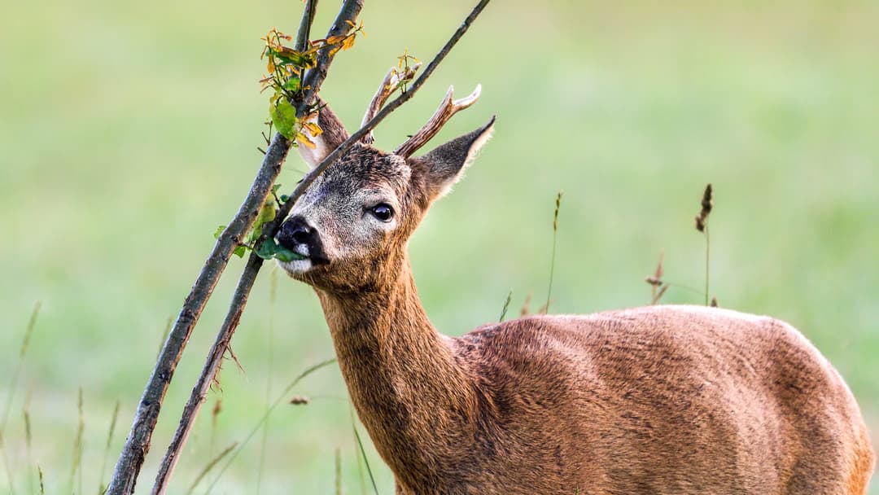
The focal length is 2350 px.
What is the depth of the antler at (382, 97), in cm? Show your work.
Opposite edges: (416, 62), (366, 143)
Physical size ≈ 36.7 cm
Size in pixels = √((416 - 366)² + (143 - 62)²) = 95 px
Depth = focal length · physical size / size in pixels = 2350 · 36.7 / 95 = 907.8 cm
